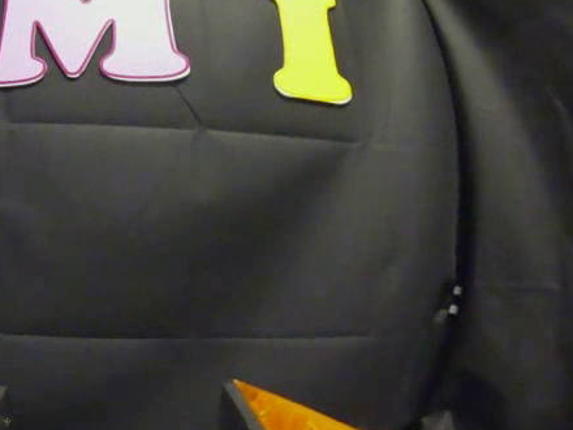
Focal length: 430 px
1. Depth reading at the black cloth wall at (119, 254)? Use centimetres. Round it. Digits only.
60
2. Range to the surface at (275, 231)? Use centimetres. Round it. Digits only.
70
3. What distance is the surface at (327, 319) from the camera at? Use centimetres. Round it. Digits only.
73
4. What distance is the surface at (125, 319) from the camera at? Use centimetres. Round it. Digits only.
60
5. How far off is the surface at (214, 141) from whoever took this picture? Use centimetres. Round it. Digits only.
67
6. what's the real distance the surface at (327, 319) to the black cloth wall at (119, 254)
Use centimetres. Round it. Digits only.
38
